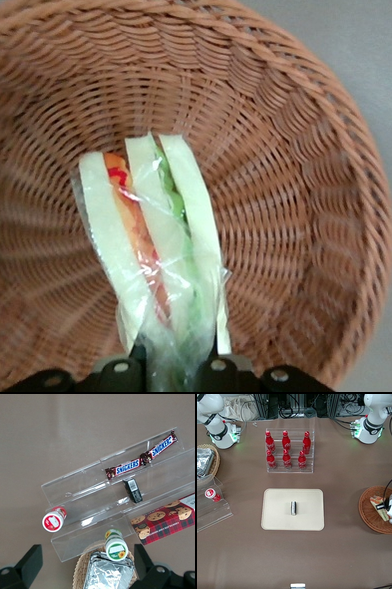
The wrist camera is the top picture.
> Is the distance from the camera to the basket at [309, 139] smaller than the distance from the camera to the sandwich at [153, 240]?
no
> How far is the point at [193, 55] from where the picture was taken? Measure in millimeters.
roughly 218 mm
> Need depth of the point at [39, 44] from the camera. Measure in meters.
roughly 0.213 m
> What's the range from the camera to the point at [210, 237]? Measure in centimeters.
roughly 17.3 cm
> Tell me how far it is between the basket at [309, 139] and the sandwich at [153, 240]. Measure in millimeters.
roughly 109 mm
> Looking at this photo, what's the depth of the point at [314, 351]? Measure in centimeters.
roughly 24.0 cm
